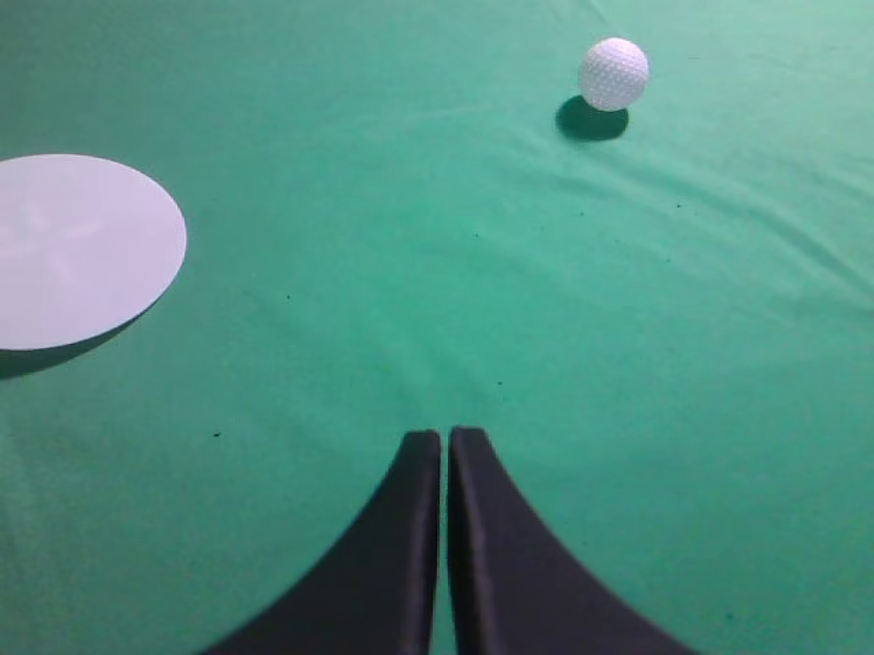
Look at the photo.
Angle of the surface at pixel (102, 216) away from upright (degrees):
84°
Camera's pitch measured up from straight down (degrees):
35°
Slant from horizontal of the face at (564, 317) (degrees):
0°
